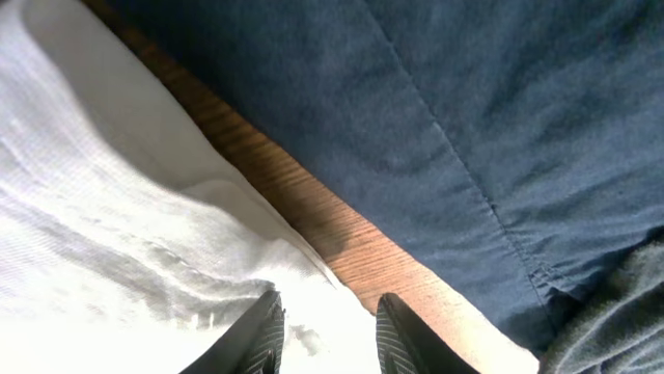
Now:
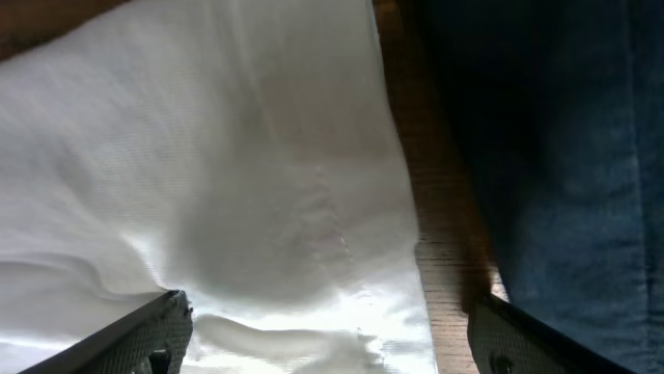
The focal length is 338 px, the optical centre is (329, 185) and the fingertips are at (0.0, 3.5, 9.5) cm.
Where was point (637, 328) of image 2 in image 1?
[499, 240]
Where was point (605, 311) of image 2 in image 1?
[469, 236]
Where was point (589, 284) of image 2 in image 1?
[450, 220]
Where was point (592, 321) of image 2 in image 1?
[465, 246]
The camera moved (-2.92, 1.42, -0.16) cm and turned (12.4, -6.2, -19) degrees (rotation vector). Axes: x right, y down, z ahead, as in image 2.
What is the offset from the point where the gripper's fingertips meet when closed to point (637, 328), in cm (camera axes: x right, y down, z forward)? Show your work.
Same point in image 1: (499, 240)
Lens distortion: small
Corrected for the turn = (499, 240) rotated by (-12.4, 6.2, 19) degrees = (519, 393)
Parallax in x = 519 − 637 = -118 px
Pixels from centre = 519 − 329 = 190 px
Depth = (focal length × move right − pixels from centre × move ahead) / parallax = (338 × (-2.92) − 190 × (-0.16)) / (-118) = (-986.96 − (-30.4)) / (-118) = -956.56 / (-118) = 8.1 cm
Right of the camera = (x − centre x) × depth / focal length = (637 − 329) × 8.1 / 338 = 7.4 cm
Down from the camera = (y − centre y) × depth / focal length = (328 − 185) × 8.1 / 338 = 3.4 cm
Offset = (right, down, depth) − fingertips = (7.4, 3.4, 8.1) − (0.0, 3.5, 9.5) = (7.4, -0.1, -1.4) cm
Between the fingers? no
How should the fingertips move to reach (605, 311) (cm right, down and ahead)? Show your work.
Same point in image 1: (469, 236)
Lens distortion: small
Corrected for the turn = (469, 236) rotated by (-12.4, 6.2, 19) degrees = (485, 375)
Parallax in x = 485 − 605 = -120 px
Pixels from centre = 485 − 329 = 156 px
Depth = (focal length × move right − pixels from centre × move ahead) / parallax = (338 × (-2.92) − 156 × (-0.16)) / (-120) = (-986.96 − (-24.96)) / (-120) = -962 / (-120) = 8.0 cm
Right of the camera ≈ 6.7 cm
Down from the camera ≈ 3.0 cm
Offset = (right, down, depth) − fingertips = (6.7, 3.0, 8.0) − (0.0, 3.5, 9.5) = (6.7, -0.5, -1.5) cm
Between the fingers? no
